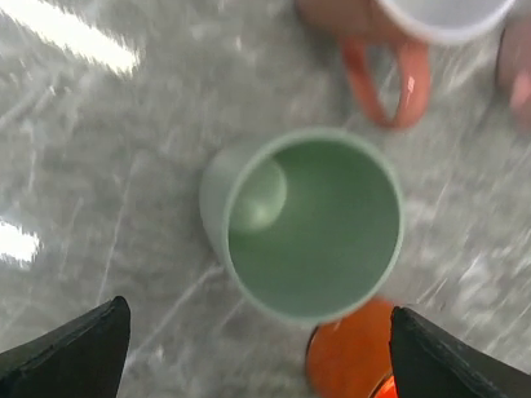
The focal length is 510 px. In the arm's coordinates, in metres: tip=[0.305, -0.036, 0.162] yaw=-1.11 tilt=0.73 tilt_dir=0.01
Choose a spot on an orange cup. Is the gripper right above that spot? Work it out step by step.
Orange cup: at (348, 354)
Where the gripper would land: (172, 227)
Offset right in the image ≈ 0.089 m
Offset up in the image ≈ -0.070 m
Image right, in the arm's axes = (cos(yaw), sin(yaw)) = (cos(-1.11), sin(-1.11)) = (0.445, -0.896)
Image up, in the arm's axes = (-sin(yaw), cos(yaw)) = (0.896, 0.445)
Move = offset right × image right + offset up × image up = 0.089 × (0.445, -0.896) + (-0.070) × (0.896, 0.445) = (-0.023, -0.111) m
New position = tip + move = (0.305, -0.036) + (-0.023, -0.111) = (0.282, -0.147) m
Distance to move = √((-0.023)² + (-0.111)²) = 0.113 m
Lined up (within 0.02 m)? 0.113 ≥ 0.02, so no
